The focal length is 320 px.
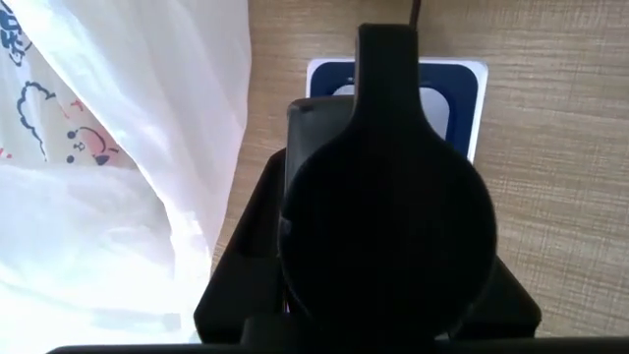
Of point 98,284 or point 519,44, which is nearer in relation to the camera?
point 519,44

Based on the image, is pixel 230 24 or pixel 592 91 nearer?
pixel 592 91

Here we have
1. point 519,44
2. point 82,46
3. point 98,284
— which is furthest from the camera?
point 98,284

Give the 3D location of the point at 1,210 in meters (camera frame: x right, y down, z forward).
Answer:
(-0.212, 0.026, 0.216)

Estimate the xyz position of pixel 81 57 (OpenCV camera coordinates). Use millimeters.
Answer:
(-117, -58, 159)

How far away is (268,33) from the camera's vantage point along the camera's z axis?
26.5 cm

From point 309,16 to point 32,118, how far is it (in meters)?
0.23

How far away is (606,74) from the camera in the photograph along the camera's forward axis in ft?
0.60

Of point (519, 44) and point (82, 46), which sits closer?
point (82, 46)

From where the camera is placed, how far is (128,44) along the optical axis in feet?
0.58

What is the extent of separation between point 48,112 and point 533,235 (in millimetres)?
365

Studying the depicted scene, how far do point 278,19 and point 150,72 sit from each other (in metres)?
0.12

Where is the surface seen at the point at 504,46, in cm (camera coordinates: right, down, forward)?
(11.8, -7.9, 20.1)

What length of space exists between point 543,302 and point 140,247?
0.995 feet

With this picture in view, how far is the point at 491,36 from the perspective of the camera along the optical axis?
203 mm

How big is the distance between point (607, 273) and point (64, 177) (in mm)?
375

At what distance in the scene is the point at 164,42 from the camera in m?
0.20

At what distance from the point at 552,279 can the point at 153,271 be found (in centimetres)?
28.9

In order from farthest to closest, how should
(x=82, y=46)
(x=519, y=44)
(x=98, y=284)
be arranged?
(x=98, y=284) > (x=519, y=44) > (x=82, y=46)

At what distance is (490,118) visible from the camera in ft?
0.67

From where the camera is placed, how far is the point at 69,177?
25.2 centimetres

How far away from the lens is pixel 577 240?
0.624ft

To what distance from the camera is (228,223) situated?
283 mm
